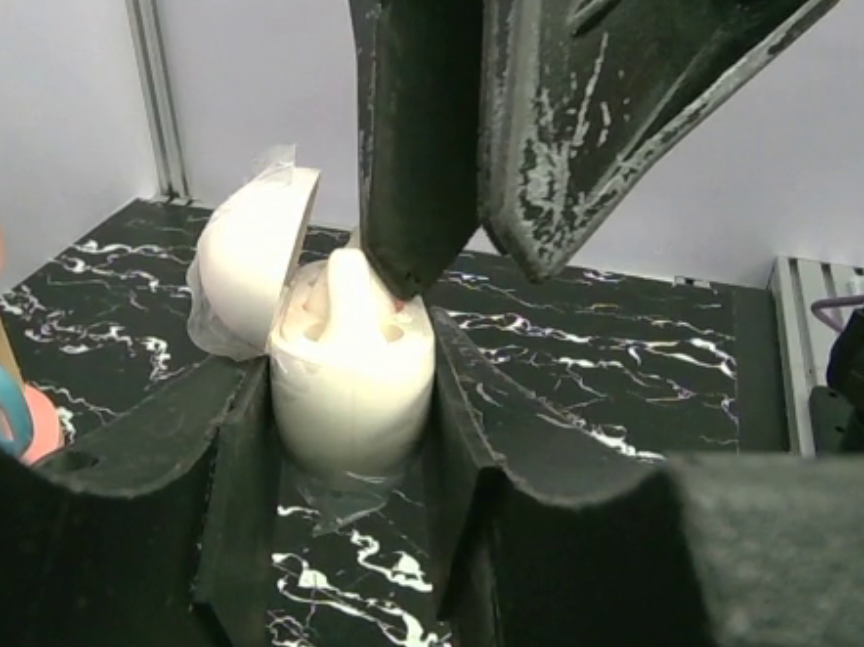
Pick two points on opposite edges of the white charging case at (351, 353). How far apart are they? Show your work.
Actual size ≈ 2.4 cm
Endpoints: (268, 353), (434, 353)
Size in pixels = 434 − 268 = 166 px
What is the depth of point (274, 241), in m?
0.104
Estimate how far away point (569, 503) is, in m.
0.042
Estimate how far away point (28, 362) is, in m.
0.696
